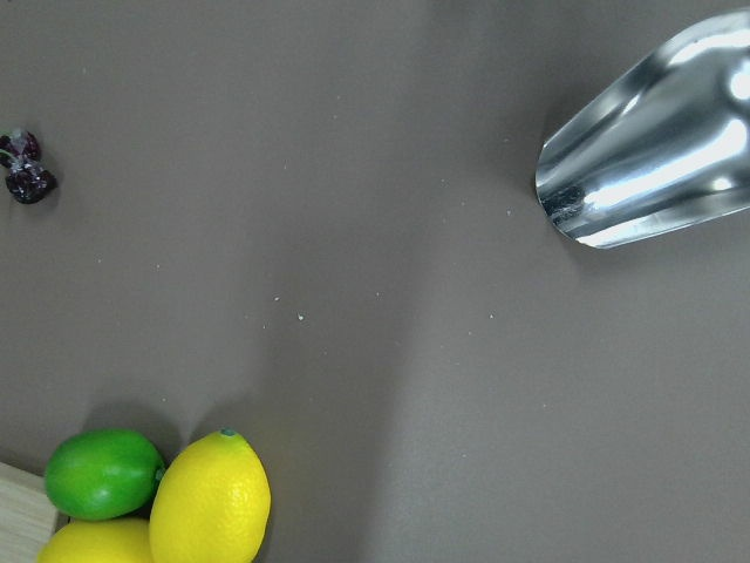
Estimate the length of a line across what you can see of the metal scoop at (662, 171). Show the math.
Actual size ≈ 9.3 cm
Endpoints: (632, 66), (679, 229)
Size in the image = √((679 − 632)² + (229 − 66)²) = 170 px
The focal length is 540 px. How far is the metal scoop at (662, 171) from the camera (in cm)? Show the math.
Depth = focal length × actual size / size in the image = 540 × 9.3 / 170 = 29.5 cm
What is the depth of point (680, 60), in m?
0.290
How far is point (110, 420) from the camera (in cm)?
36.4
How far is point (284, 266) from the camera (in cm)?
34.4
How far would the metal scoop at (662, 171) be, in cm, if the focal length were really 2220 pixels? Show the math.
Depth = focal length × actual size / size in the image = 2220 × 9.3 / 170 = 121.4 cm
